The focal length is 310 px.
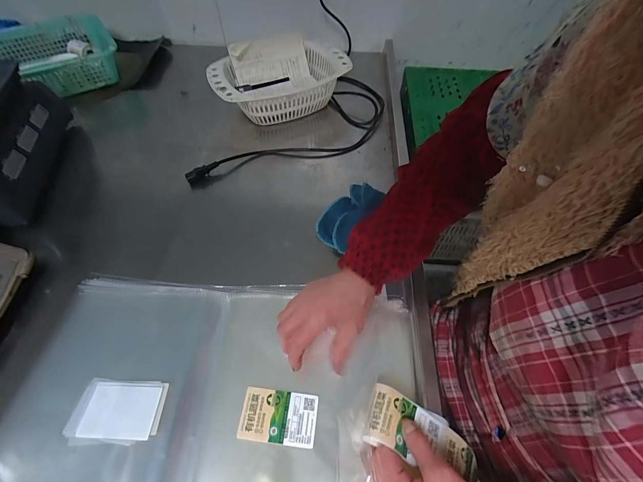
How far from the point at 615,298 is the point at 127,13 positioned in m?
1.15

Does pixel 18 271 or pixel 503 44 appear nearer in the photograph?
pixel 18 271

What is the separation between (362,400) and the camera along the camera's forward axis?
1.255ft

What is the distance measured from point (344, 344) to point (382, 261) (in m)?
0.11

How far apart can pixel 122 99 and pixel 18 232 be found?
42.8 centimetres

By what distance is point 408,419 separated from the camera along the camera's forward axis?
12.81 inches

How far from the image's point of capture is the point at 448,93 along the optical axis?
2.853 feet

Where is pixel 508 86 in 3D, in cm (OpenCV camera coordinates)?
(16.8, -13.9, 27.6)

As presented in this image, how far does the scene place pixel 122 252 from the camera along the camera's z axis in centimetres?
54.5

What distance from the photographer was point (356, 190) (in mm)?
541

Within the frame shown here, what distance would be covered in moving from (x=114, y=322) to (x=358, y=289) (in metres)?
0.36

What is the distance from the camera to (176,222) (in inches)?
22.20

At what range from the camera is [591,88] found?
6.97 inches

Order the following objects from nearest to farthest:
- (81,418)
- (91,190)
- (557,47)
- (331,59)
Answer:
(557,47)
(81,418)
(91,190)
(331,59)

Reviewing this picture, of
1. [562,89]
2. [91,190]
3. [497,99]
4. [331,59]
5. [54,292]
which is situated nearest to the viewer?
[562,89]

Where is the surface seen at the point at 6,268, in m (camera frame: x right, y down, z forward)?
(-0.460, 0.040, 0.449)

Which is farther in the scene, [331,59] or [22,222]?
[331,59]

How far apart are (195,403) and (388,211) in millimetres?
333

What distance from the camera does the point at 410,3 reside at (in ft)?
3.04

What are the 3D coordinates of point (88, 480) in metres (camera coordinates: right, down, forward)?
(-0.257, 0.264, 0.339)

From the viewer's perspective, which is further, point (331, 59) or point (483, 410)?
point (331, 59)

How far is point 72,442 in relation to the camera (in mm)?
354

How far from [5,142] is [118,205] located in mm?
190
